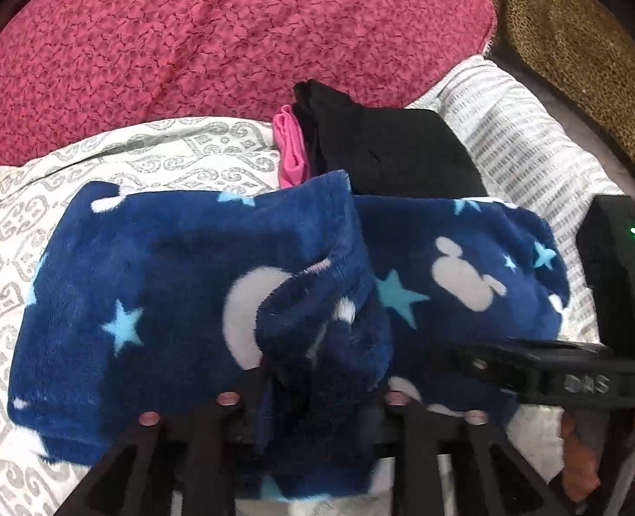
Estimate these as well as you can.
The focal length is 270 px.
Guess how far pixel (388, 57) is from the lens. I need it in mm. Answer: Roughly 332 millimeters.
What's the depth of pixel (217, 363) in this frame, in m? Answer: Roughly 0.104 meters.
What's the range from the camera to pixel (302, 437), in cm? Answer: Roughly 8.8 centimeters.
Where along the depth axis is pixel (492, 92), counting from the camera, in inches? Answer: Roughly 14.4 inches.
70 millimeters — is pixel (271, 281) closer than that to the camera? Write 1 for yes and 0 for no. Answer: 0
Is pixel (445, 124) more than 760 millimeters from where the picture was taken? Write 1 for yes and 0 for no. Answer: 0
